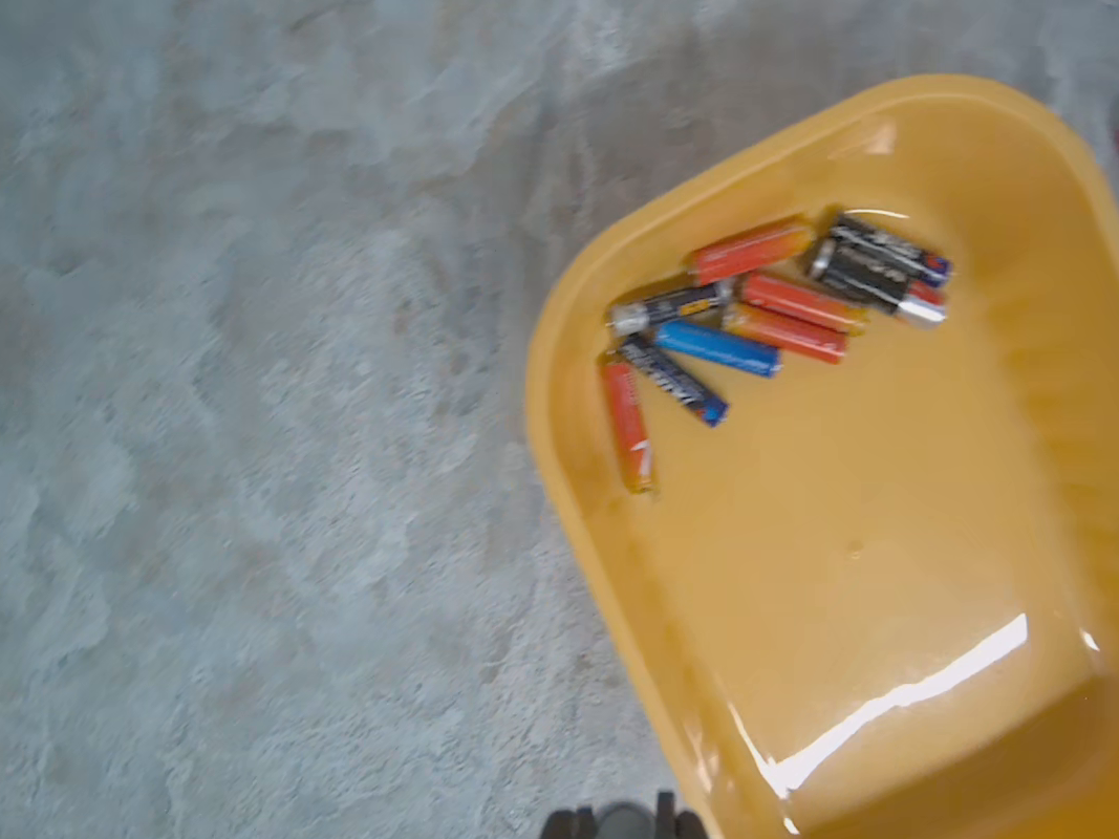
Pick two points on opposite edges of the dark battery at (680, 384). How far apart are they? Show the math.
Real size ≈ 4.2 cm
Edge pixels: (625, 340), (722, 418)
Size in pixels = √((722 − 625)² + (418 − 340)²) = 124 px
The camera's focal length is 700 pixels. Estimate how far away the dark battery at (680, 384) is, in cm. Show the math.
Depth = focal length × real size ÷ size in pixels = 700 × 4.2 ÷ 124 = 23.7 cm
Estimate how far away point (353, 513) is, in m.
0.25
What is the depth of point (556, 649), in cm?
25.8
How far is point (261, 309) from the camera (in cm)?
24.8
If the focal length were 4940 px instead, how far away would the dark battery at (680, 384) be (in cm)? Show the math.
Depth = focal length × real size ÷ size in pixels = 4940 × 4.2 ÷ 124 = 167.3 cm
